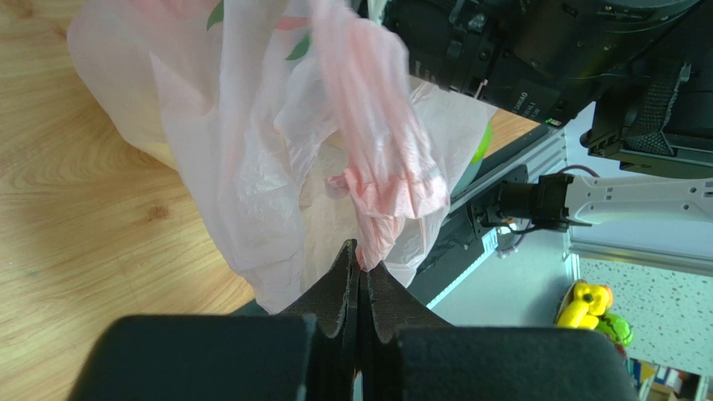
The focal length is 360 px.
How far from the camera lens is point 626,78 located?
0.560 feet

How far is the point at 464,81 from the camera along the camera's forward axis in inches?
7.79

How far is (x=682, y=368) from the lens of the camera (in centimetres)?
207.6

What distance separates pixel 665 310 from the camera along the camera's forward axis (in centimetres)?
201.6

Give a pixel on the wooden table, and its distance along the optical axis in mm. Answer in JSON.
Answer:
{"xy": [75, 218], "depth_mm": 263}

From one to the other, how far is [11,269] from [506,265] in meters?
0.679

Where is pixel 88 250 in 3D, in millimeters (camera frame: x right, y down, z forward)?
(-206, 35, 270)

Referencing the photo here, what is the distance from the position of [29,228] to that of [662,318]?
2729 millimetres

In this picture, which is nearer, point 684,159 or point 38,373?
point 684,159

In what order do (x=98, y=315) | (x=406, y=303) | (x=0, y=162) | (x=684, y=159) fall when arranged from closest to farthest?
(x=406, y=303)
(x=684, y=159)
(x=0, y=162)
(x=98, y=315)

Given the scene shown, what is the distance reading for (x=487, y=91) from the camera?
0.640ft

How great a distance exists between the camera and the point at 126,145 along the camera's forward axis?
0.920 ft

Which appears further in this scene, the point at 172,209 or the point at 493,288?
the point at 493,288

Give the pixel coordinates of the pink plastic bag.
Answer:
(251, 142)

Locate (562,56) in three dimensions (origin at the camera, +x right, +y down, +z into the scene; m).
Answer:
(0.080, -0.059, 0.143)

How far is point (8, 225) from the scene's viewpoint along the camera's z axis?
241 millimetres

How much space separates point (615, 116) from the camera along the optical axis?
0.181 meters

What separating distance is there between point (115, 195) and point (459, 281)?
485mm

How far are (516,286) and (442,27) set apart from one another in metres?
0.649
